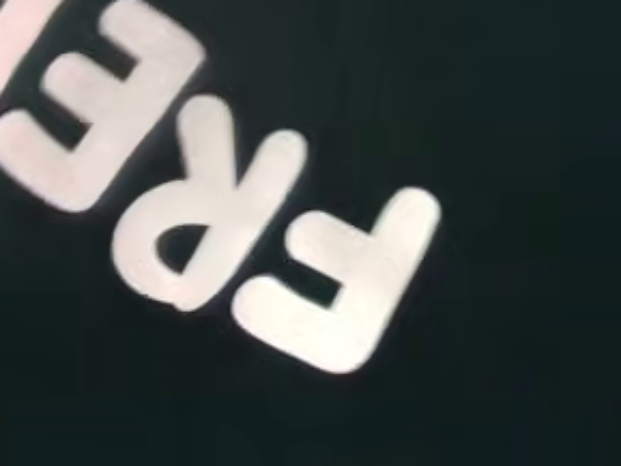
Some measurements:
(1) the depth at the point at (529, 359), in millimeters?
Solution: 278mm
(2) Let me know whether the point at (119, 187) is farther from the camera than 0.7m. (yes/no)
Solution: No
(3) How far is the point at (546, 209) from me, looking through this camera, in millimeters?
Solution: 289mm
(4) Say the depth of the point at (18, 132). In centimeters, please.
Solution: 32.6cm
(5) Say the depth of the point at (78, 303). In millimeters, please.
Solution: 307mm
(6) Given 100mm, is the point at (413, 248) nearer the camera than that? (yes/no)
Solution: No
